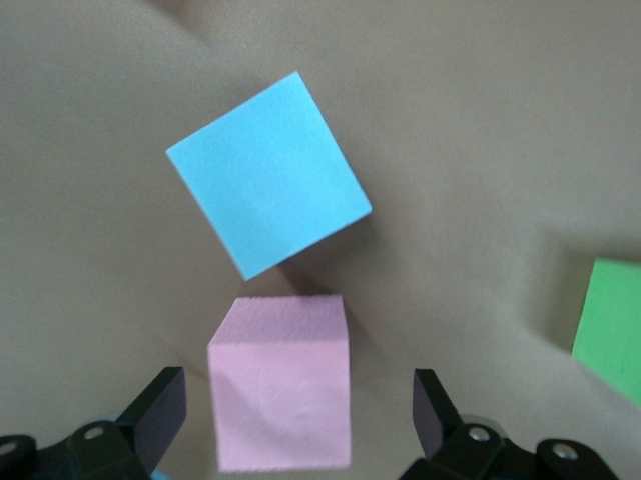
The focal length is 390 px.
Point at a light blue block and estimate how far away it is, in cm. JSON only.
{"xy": [265, 170], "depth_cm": 14.7}
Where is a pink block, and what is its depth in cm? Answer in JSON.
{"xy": [278, 350], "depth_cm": 16.4}
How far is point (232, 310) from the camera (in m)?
0.201
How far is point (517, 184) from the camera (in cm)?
20.9
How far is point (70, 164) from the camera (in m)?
0.206
